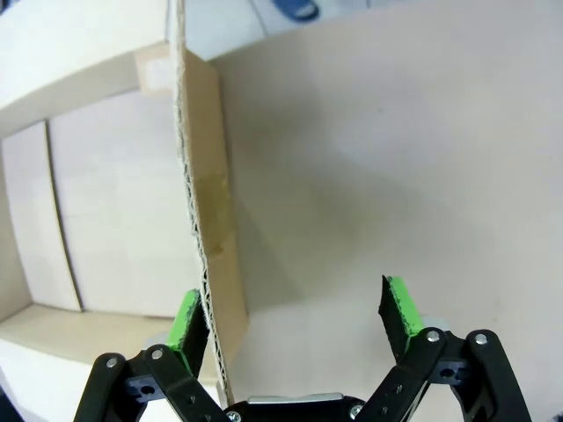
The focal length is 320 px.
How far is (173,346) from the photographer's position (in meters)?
0.102

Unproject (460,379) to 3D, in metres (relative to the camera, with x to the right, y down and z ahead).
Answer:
(0.065, 0.056, 0.090)

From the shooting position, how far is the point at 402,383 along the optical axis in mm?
77

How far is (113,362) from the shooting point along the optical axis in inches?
3.57

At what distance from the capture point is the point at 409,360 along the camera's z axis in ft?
0.282

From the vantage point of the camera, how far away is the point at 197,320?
12.5 cm

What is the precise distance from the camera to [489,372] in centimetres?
7.4

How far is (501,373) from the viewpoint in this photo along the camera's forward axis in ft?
0.236

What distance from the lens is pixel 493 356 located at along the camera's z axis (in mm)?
79

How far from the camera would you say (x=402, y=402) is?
0.070 metres
